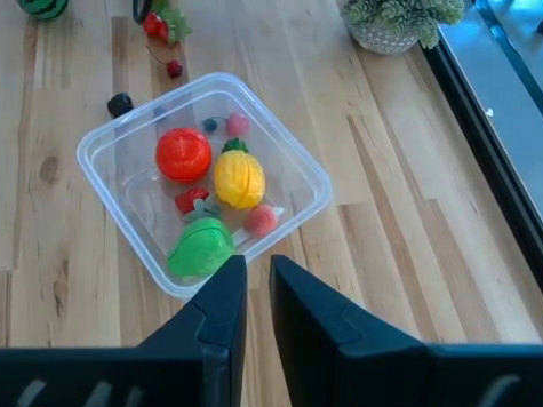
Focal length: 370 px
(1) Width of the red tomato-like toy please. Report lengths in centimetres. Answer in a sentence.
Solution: The true width of the red tomato-like toy is 5.2 centimetres.
